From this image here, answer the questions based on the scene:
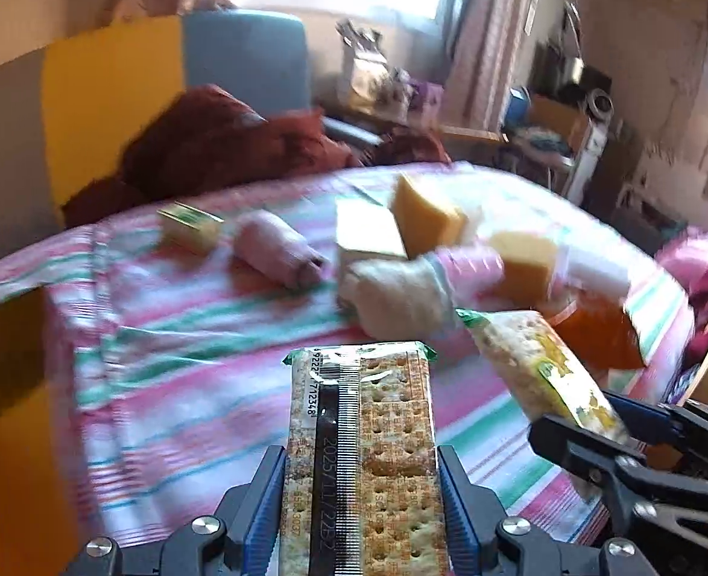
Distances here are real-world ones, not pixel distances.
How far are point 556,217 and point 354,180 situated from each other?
379 millimetres

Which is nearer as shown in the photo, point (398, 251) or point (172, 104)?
point (398, 251)

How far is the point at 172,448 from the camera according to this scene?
0.567 ft

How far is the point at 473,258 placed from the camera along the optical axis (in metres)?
0.292

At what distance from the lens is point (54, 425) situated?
166mm

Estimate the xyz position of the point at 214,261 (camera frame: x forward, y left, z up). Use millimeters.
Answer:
(332, 131, 29)

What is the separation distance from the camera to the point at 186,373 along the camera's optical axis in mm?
218

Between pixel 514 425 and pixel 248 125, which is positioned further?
pixel 248 125

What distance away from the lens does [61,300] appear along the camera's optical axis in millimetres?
263

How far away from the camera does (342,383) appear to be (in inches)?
4.91

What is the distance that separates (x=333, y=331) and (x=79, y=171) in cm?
84.9

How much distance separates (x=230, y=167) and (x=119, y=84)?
598 millimetres

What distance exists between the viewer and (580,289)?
0.291 meters

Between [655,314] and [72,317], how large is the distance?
675mm

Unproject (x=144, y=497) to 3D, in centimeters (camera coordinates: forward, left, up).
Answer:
(14.7, 11.2, -10.4)

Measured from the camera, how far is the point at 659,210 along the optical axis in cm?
191.0

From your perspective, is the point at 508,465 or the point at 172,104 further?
the point at 172,104
